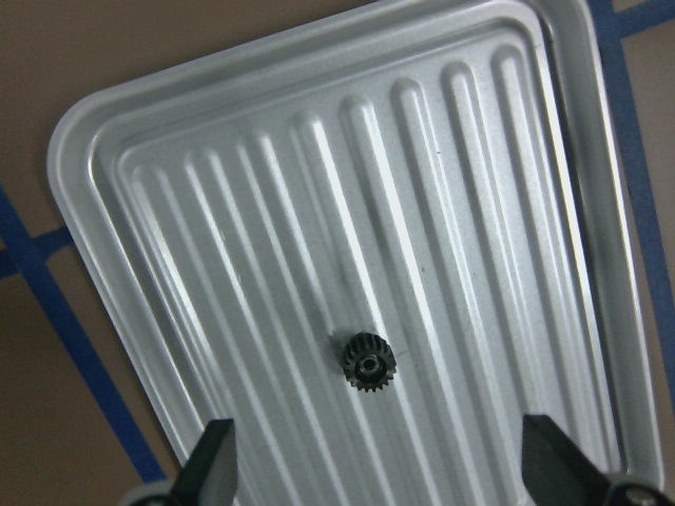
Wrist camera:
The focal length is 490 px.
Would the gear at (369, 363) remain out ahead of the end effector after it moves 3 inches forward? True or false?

False

